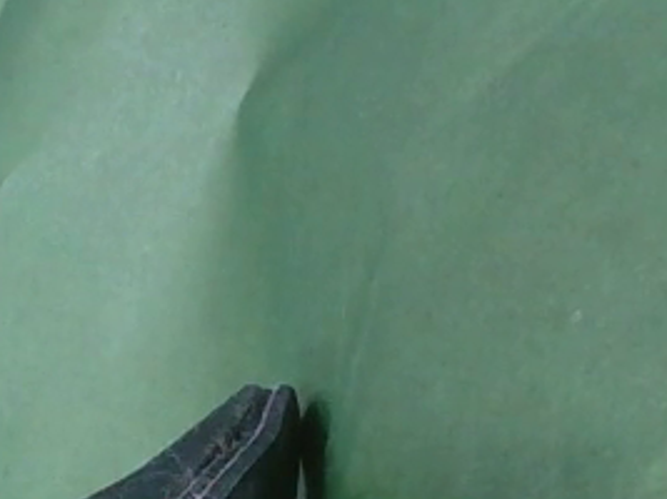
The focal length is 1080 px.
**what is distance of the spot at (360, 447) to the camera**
12 cm

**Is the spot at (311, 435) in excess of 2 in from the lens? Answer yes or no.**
Yes

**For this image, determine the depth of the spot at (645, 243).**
11 cm

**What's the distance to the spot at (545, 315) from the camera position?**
11 cm

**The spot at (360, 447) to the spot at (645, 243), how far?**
4 cm

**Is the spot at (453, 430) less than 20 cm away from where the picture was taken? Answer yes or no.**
Yes

